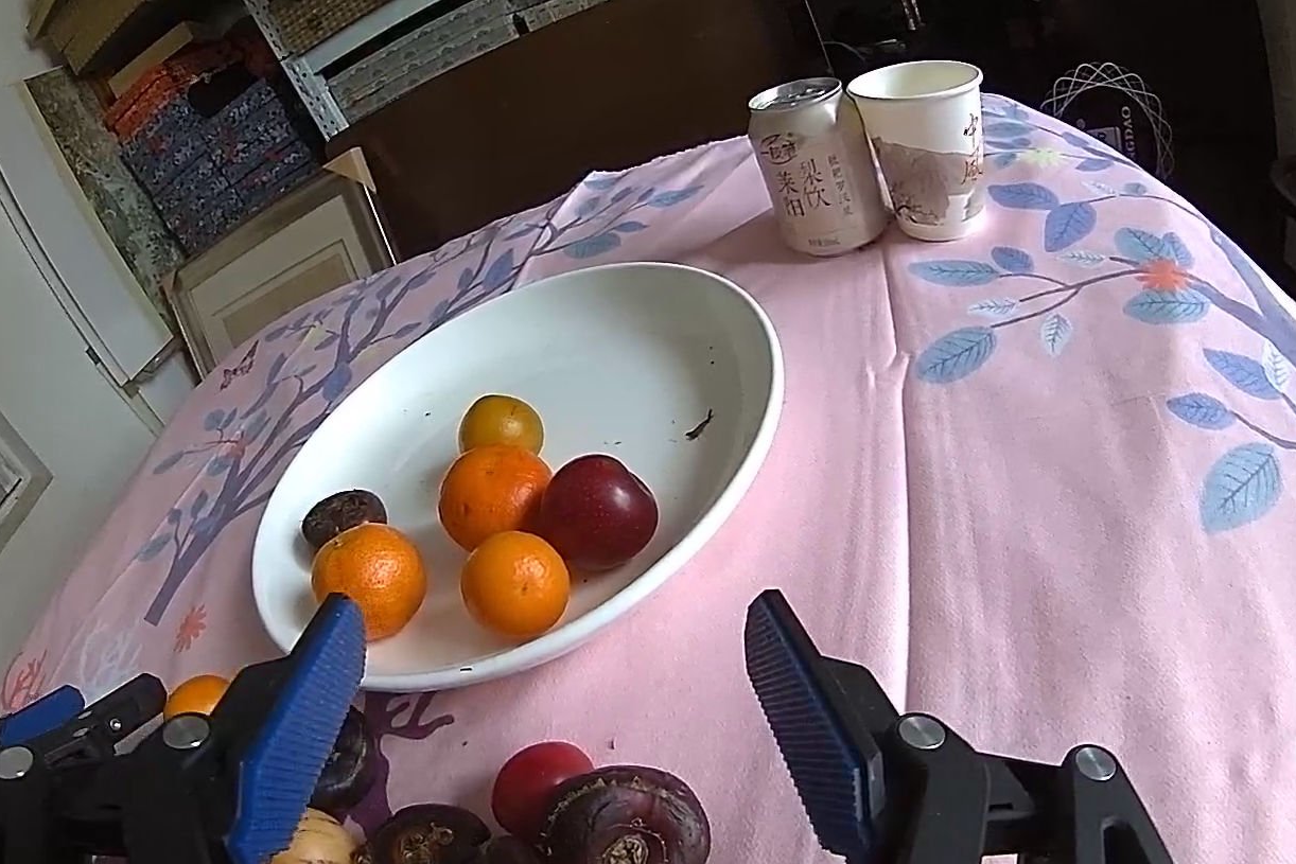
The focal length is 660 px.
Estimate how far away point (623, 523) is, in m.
0.210
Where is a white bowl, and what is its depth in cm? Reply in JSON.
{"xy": [627, 354], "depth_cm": 33.1}
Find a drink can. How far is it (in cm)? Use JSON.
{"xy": [804, 128], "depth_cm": 28.7}
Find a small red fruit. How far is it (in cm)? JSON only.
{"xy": [527, 779], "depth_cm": 16.2}
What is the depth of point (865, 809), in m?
0.063
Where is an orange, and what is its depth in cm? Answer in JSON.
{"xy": [514, 583], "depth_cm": 20.2}
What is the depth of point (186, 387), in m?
1.471
